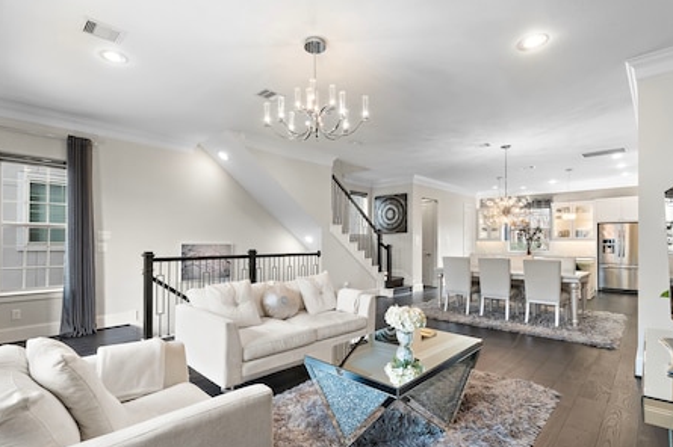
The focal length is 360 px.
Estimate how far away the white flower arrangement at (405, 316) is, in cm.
234.8
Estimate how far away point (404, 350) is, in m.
2.33
